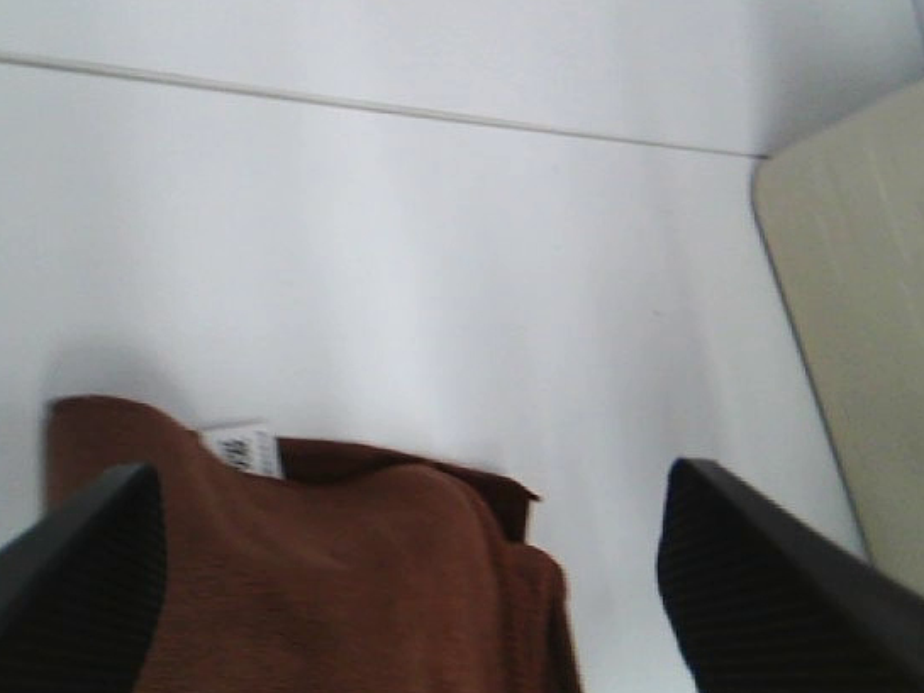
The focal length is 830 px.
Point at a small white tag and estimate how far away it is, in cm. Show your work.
Position in the image: (243, 449)
Endpoints: (216, 455), (277, 447)
Apparent size = sqrt((277 - 216)**2 + (455 - 447)**2) = 62 px
Physical size ~ 2.0 cm
Depth = focal length * physical size / apparent size = 830 * 2.0 / 62 = 26.8 cm
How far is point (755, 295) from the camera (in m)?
0.426
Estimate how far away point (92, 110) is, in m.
0.266
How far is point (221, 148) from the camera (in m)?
0.286
